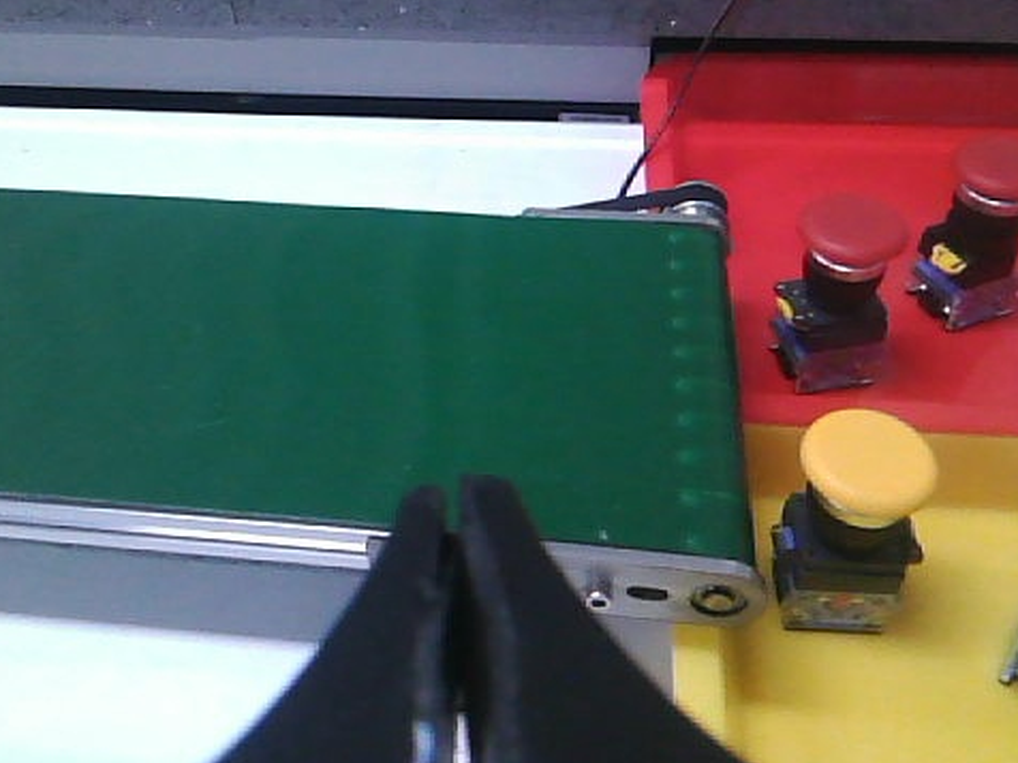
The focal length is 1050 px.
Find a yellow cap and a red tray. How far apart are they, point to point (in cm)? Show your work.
Yellow cap: pixel (869, 464), depth: about 31.1 cm
Red tray: pixel (783, 131), depth: about 57.0 cm
Difference across the image: about 14.6 cm
Depth difference = 57.0 - 31.1 = 25.9 cm
Straight-line distance = sqrt(difference across the image^2 + depth difference^2) = sqrt(14.6^2 + 25.9^2) = 29.7 cm
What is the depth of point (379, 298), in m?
0.39
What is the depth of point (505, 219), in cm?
41.4
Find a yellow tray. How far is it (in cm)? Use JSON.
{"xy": [897, 721], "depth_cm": 33.1}
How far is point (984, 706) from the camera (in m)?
0.33
